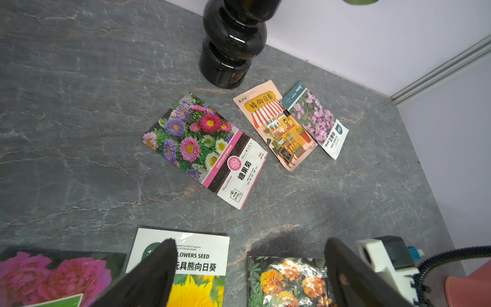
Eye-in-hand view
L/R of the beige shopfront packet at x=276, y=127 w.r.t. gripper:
right
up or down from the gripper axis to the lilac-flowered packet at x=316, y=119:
down
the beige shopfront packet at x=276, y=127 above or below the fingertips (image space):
above
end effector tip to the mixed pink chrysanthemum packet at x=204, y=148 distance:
0.199 meters
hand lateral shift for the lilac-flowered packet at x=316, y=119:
right 0.160 meters
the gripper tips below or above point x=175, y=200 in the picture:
below
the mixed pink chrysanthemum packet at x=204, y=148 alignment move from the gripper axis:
left 0.068 meters, then down 0.032 meters
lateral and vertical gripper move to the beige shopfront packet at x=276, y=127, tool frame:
right 0.058 meters, then down 0.028 meters
